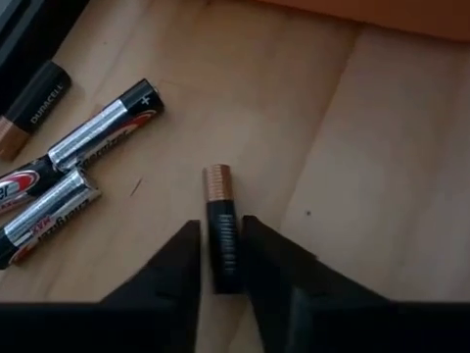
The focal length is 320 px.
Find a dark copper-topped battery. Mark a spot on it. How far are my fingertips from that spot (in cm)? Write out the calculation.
Where the fingertips would meet: pixel (217, 234), depth ~ 11.0 cm
Dark copper-topped battery: pixel (219, 227), depth ~ 10.1 cm
Forward = object depth - fingertip depth = 10.1 - 11.0 = -0.9 cm
Right of the fingertips ~ 0.0 cm
Down from the fingertips ~ -0.4 cm
Straight-line distance = sqrt(forward**2 + right**2 + down**2) = sqrt((-0.9)**2 + 0.0**2 + (-0.4)**2) = 1.0 cm
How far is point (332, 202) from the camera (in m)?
0.100
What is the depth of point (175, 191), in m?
0.114
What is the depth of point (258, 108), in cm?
11.5
